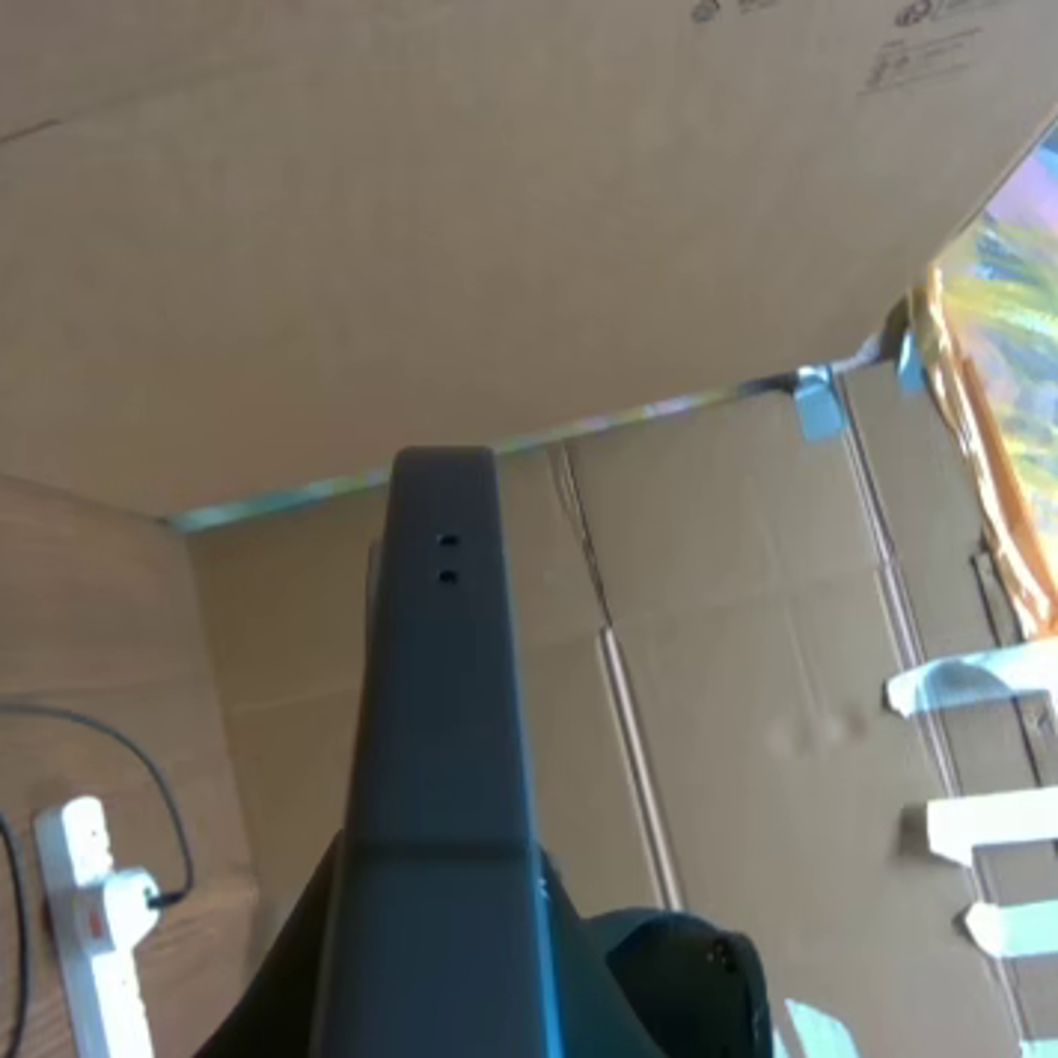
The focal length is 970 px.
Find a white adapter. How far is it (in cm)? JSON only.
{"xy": [105, 910], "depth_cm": 65.4}
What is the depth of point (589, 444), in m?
1.064
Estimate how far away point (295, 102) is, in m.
0.386
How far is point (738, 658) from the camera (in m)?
1.023
